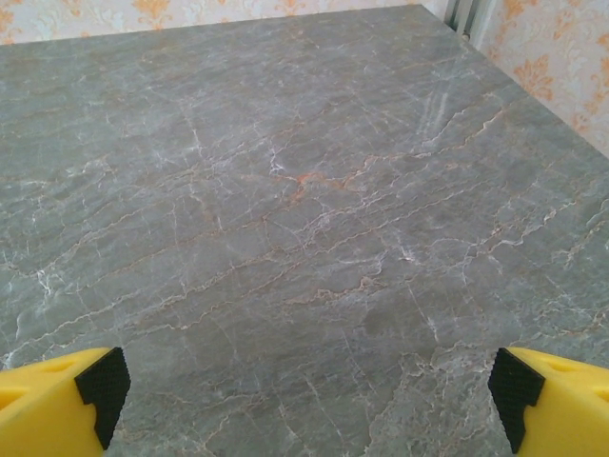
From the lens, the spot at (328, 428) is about 14.5 cm away.
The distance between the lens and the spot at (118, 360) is 8.9 cm.
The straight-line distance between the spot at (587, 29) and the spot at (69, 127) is 42.6 cm.
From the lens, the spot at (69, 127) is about 27.3 cm away.
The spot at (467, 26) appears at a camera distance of 43.6 cm.
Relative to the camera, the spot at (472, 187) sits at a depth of 23.4 cm.
